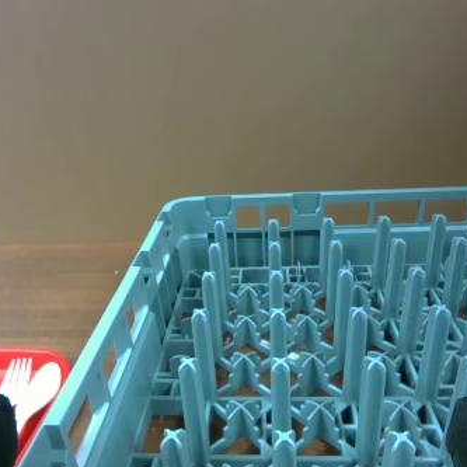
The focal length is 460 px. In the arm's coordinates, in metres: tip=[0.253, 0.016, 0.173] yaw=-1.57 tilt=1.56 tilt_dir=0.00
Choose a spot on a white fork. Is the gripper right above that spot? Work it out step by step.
White fork: pixel (17, 376)
Going straight down, the gripper lands: below the picture
Offset right in the picture ≈ -0.191 m
Offset up in the picture ≈ 0.225 m
Picture right, in the arm's axes = (cos(yaw), sin(yaw)) = (cos(-1.57), sin(-1.57)) = (0.001, -1.000)
Picture up, in the arm's axes = (-sin(yaw), cos(yaw)) = (1.000, 0.001)
Move = offset right × picture right + offset up × picture up = -0.191 × (0.001, -1.000) + 0.225 × (1.000, 0.001) = (0.225, 0.191) m
Goal = tip + move = (0.253, 0.016) + (0.225, 0.191) = (0.478, 0.207) m
Length of the move = √(0.225² + 0.191²) = 0.295 m
Lined up (within 0.02 m)? 0.295 ≥ 0.02, so no
